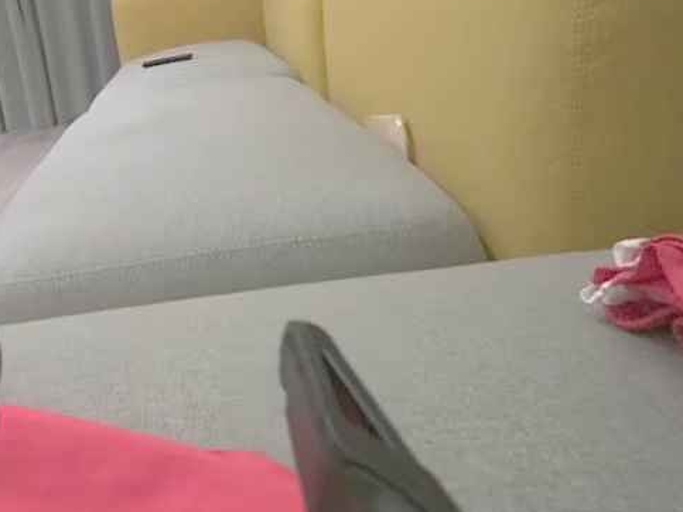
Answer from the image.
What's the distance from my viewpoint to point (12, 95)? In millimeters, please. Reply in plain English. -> 3585 mm, roughly.
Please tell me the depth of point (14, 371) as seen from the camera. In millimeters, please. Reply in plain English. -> About 377 mm from the camera.
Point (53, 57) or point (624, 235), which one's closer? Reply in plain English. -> Point (624, 235) is closest.
